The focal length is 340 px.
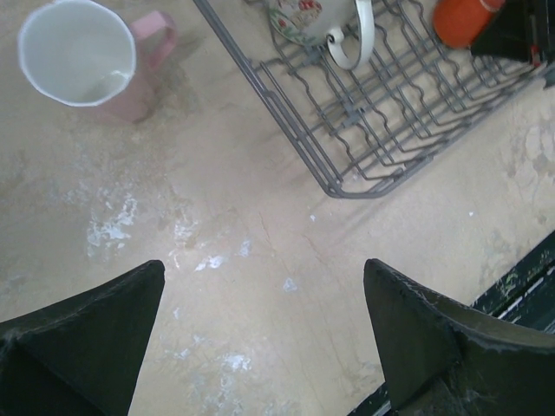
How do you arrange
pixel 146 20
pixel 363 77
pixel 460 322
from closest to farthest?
pixel 460 322, pixel 146 20, pixel 363 77

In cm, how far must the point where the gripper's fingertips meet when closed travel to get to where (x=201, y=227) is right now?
25.2

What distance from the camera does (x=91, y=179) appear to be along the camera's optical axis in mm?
366

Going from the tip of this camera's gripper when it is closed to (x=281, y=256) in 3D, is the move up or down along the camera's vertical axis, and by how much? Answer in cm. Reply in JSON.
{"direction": "down", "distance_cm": 2.9}

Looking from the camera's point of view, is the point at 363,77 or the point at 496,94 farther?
the point at 496,94

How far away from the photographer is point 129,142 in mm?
370

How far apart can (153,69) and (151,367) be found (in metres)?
0.32

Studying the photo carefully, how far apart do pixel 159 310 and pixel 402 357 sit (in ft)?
1.10

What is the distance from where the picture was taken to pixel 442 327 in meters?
0.08

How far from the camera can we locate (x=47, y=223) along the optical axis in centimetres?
36.0

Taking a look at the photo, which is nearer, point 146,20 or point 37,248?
point 146,20

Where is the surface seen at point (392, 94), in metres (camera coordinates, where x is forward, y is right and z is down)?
(0.407, 0.134, -0.141)

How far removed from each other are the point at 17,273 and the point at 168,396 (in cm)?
21.5

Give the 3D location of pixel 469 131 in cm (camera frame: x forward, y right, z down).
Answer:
(42.1, 23.6, -10.0)

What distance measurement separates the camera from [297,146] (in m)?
0.39

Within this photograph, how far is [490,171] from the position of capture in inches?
17.24

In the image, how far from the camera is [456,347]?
0.238ft

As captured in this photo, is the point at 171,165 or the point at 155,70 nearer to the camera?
the point at 155,70

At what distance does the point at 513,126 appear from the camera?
1.445 ft

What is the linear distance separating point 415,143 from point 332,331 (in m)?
0.26

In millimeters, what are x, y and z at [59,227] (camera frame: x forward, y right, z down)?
(363, -242, 18)

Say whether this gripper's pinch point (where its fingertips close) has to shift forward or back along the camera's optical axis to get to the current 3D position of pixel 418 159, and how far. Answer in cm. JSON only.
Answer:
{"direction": "forward", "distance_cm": 18.6}

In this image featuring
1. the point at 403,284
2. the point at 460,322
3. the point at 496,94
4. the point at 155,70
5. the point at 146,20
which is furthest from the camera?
the point at 496,94

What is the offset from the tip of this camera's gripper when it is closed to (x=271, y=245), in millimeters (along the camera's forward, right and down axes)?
(250, -4, 16)

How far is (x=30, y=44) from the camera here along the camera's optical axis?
25.5 centimetres

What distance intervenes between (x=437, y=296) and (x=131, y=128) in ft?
1.19

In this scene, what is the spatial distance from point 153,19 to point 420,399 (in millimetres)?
313
